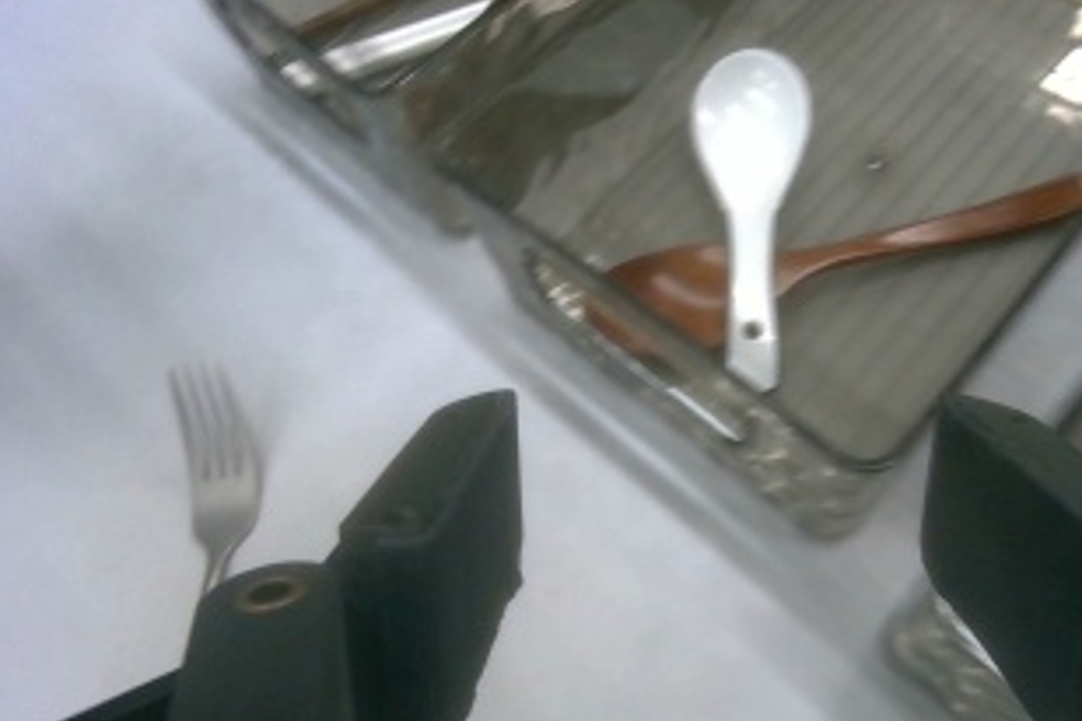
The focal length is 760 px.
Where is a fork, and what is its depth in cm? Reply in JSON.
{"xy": [225, 463], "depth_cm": 26.8}
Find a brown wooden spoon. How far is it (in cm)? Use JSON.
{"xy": [674, 278], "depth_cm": 25.3}
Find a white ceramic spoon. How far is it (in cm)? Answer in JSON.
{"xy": [751, 103], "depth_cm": 28.1}
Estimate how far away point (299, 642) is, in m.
0.061
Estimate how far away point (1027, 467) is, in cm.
8.0
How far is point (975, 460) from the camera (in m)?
0.088
